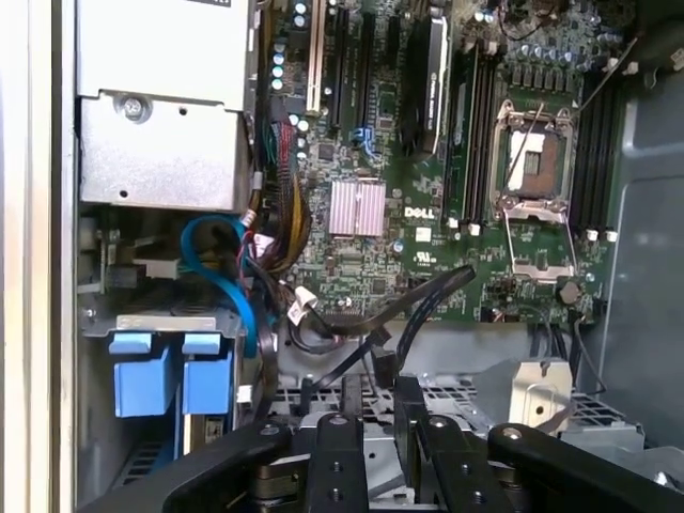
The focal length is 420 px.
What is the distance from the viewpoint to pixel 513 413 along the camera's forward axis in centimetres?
30.0

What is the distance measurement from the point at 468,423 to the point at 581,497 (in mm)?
236

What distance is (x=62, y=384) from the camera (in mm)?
176

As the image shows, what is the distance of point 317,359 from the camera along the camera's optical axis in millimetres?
360

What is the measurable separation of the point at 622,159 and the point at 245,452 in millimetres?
420

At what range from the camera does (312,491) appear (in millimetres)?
83

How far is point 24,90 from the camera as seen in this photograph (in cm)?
15.9

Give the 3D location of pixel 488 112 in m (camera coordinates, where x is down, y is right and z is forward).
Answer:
(-0.123, 0.121, 0.348)

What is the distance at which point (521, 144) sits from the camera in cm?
33.1

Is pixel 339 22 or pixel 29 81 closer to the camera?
pixel 29 81

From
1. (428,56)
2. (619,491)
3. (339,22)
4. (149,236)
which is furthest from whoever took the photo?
(339,22)

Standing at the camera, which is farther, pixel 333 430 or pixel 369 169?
pixel 369 169

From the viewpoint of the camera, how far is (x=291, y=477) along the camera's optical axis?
0.105 m

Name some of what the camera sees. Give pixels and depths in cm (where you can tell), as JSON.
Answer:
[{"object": "open processor socket", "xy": [531, 160], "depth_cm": 36.6}, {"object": "metal drive cage", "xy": [512, 389], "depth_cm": 29.9}, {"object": "blue cable", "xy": [242, 304]}, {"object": "black disk wire", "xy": [426, 299]}]

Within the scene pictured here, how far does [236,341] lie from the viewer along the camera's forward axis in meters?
0.204

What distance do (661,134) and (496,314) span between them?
0.673ft

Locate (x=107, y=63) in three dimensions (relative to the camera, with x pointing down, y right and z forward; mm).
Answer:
(-80, -95, 168)

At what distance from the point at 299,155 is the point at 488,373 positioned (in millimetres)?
225
